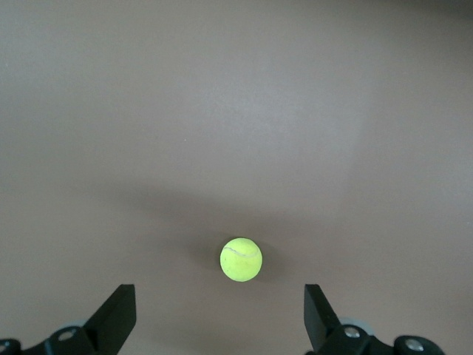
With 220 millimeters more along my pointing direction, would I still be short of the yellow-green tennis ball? Yep
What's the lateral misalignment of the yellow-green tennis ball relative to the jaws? Should be 13 millimeters right.
